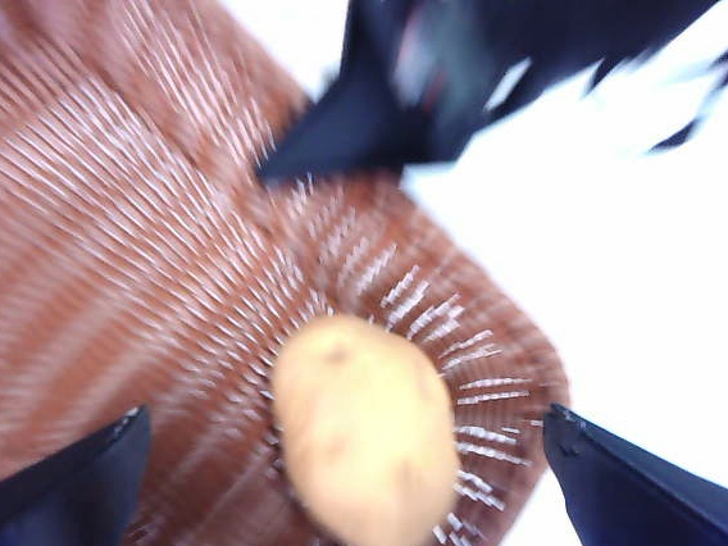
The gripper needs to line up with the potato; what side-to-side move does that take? right 0.5 cm
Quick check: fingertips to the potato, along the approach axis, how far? about 5.5 cm
